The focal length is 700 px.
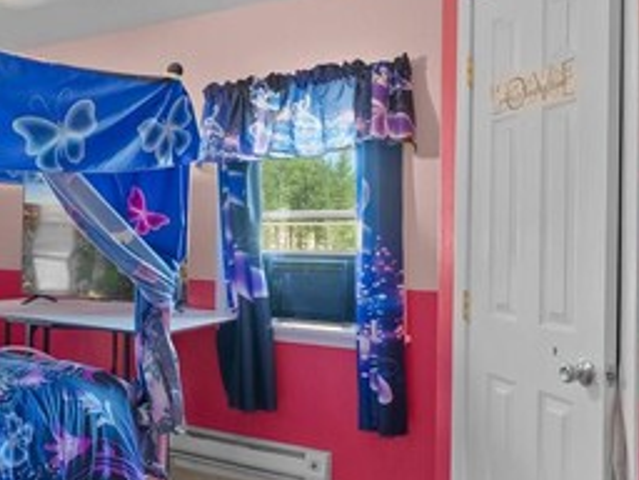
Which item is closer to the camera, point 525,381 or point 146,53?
point 525,381

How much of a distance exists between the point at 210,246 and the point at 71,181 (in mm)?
1564

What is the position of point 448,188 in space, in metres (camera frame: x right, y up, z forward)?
(0.44, 0.19, 2.76)

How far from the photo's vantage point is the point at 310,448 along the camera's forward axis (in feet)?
12.2

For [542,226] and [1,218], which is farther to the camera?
[1,218]

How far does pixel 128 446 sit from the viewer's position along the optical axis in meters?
2.57

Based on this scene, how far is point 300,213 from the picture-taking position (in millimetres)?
3840

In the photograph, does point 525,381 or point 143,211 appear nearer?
point 525,381

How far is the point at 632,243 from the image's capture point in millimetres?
2016

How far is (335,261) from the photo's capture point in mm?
3785

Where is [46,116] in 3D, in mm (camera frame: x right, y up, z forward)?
(-889, 405, 2132)

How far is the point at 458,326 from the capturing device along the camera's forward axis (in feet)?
8.58

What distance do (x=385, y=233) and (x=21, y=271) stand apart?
2.52 metres

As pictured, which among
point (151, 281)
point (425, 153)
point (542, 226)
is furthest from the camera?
point (425, 153)

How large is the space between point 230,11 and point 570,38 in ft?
7.33

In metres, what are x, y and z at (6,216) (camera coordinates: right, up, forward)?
(-2.21, 0.17, 4.58)

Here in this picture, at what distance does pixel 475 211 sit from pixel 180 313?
1809 mm

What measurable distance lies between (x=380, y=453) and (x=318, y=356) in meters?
0.55

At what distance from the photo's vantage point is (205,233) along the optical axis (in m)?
3.99

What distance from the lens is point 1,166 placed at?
200cm

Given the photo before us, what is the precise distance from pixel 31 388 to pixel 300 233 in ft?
6.06

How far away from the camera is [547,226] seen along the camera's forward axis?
2254 millimetres

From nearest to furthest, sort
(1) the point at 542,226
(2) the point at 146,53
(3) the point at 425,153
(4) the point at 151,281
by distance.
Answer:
(1) the point at 542,226 → (4) the point at 151,281 → (3) the point at 425,153 → (2) the point at 146,53
